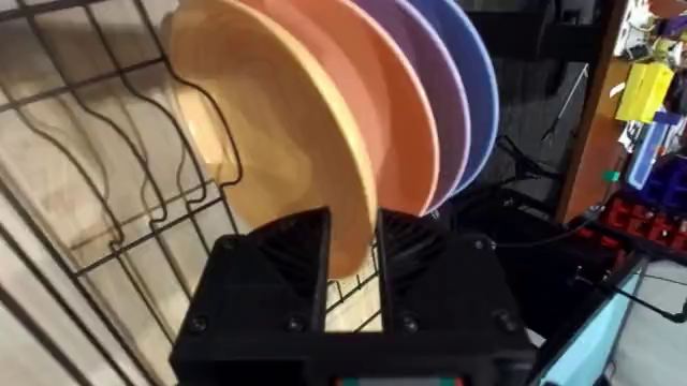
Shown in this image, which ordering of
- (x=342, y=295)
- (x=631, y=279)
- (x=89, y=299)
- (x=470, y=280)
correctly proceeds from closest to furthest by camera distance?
(x=470, y=280), (x=89, y=299), (x=342, y=295), (x=631, y=279)

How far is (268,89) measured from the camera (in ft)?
0.667

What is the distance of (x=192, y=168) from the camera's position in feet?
0.983

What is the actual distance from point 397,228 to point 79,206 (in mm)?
220

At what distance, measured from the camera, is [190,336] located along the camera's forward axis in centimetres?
11.3

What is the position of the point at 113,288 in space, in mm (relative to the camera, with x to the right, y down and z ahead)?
(-175, 76, 291)

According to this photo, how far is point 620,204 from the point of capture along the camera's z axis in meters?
2.843

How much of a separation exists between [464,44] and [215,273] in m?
0.174

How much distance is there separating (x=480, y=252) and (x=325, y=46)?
0.469ft

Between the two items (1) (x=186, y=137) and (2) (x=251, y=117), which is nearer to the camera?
(2) (x=251, y=117)

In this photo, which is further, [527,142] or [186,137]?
[527,142]

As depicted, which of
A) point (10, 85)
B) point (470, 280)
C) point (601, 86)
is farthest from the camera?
point (601, 86)

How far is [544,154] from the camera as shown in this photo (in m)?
2.415

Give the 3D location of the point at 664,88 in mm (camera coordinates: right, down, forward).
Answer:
(921, -288, 1140)

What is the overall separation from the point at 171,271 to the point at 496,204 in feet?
6.771

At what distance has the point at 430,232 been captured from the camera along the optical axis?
0.535 feet

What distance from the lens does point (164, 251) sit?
307 millimetres

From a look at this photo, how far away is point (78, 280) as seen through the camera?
275 millimetres

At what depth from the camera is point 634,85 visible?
1091mm

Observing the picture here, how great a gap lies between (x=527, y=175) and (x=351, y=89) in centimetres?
213.5

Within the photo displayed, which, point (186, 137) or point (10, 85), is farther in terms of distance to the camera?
point (186, 137)

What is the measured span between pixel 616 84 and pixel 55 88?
1236 mm

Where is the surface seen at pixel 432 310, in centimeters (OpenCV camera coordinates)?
(2.6, 3.9, 12.3)
